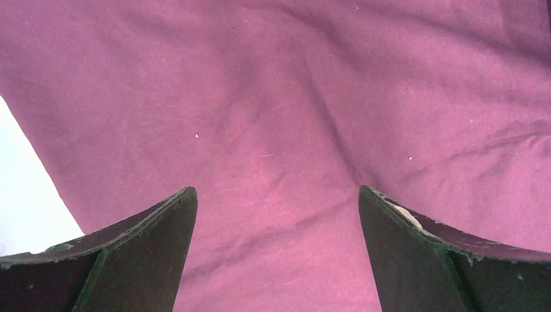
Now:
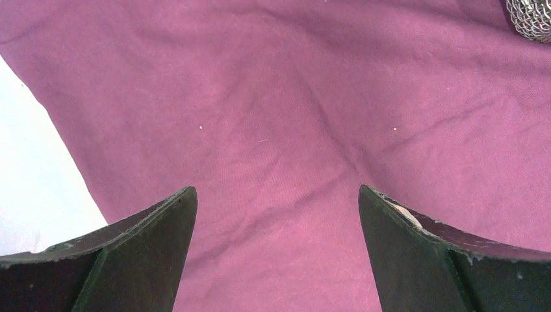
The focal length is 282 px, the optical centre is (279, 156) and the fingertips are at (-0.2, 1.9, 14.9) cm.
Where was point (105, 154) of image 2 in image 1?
[80, 156]
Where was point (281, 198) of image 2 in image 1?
[282, 218]
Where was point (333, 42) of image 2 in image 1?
[357, 56]
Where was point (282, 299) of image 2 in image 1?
out of view
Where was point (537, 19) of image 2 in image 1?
out of view
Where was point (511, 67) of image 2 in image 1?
[541, 106]
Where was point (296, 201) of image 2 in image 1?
[299, 222]
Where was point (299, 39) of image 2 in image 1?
[319, 47]
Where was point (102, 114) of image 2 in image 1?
[77, 110]
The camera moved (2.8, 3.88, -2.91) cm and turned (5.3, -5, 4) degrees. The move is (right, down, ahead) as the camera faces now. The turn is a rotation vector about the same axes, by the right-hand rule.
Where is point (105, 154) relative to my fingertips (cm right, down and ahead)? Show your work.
Same point in image 1: (80, 156)
Lens distortion: small
Corrected for the turn = (80, 156) rotated by (-5.3, 5, -4) degrees = (115, 194)
Shift in y = 194 - 154 = 40 px
Pixels from centre = 194 - 156 = 38 px
Depth = (focal length * move down - pixels from centre * move ahead) / shift = (282 * 3.88 - 38 * (-2.91)) / 40 = (1094.16 - (-110.58)) / 40 = 1204.74 / 40 = 30.1 cm
Right of the camera: about -18.9 cm
Down from the camera: about -0.3 cm
Offset = (right, down, depth) - fingertips = (-18.9, -0.3, 30.1) - (-0.2, 1.9, 14.9) = (-18.7, -2.2, 15.2) cm
If I closed now, would that point be between the fingertips? no
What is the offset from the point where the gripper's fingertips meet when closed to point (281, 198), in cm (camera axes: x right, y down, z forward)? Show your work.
Same point in image 1: (282, 218)
Lens distortion: small
Corrected for the turn = (282, 218) rotated by (-5.3, 5, -4) degrees = (312, 245)
Shift in y = 245 - 198 = 47 px
Pixels from centre = 245 - 156 = 89 px
Depth = (focal length * move down - pixels from centre * move ahead) / shift = (282 * 3.88 - 89 * (-2.91)) / 47 = (1094.16 - (-258.99)) / 47 = 1353.15 / 47 = 28.8 cm
Right of the camera = (x - centre x) * depth / focal length = (281 - 279) * 28.8 / 282 = 0.2 cm
Down from the camera = (y - centre y) * depth / focal length = (198 - 156) * 28.8 / 282 = 4.3 cm
Offset = (right, down, depth) - fingertips = (0.2, 4.3, 28.8) - (-0.2, 1.9, 14.9) = (0.4, 2.4, 13.9) cm
If I closed now, would that point be between the fingertips? no
